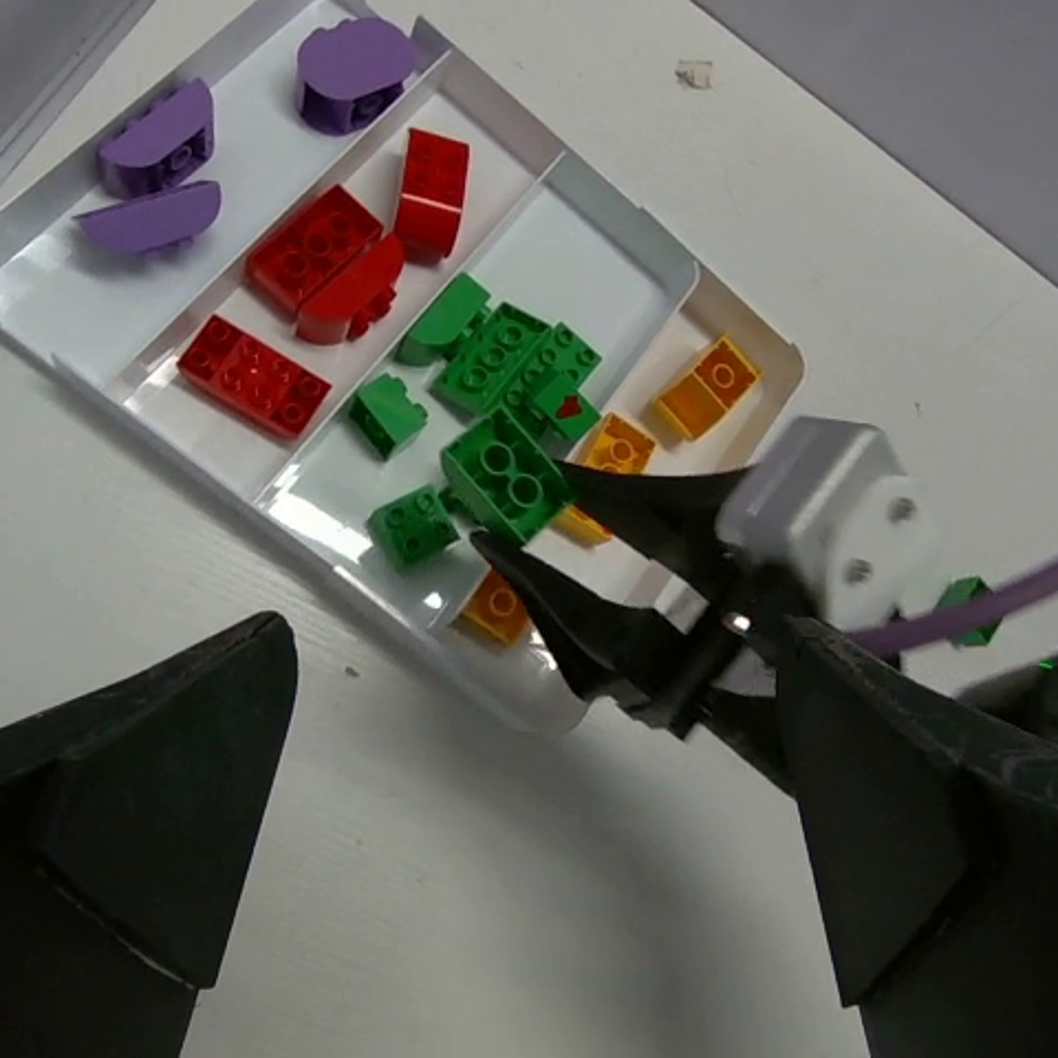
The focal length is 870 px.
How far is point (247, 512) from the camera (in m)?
0.397
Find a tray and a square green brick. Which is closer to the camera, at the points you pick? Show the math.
Tray: at (558, 243), depth ≈ 49.9 cm
Square green brick: at (503, 479), depth ≈ 33.7 cm
Compare the depths: 33.7 < 49.9
Closer: square green brick
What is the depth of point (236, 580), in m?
0.408
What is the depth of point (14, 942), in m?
0.075
